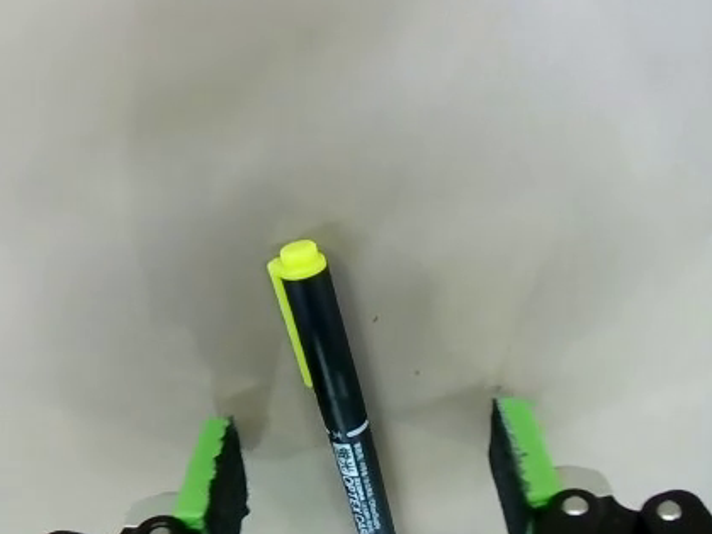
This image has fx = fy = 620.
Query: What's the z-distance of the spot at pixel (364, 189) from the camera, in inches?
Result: 5.2in
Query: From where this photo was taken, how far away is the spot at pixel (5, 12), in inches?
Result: 4.5in
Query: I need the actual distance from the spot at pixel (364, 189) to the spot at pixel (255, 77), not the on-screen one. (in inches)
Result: 1.3in
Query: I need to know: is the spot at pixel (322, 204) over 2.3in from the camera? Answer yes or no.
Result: yes
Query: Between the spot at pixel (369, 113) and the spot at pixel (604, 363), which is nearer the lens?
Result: the spot at pixel (369, 113)
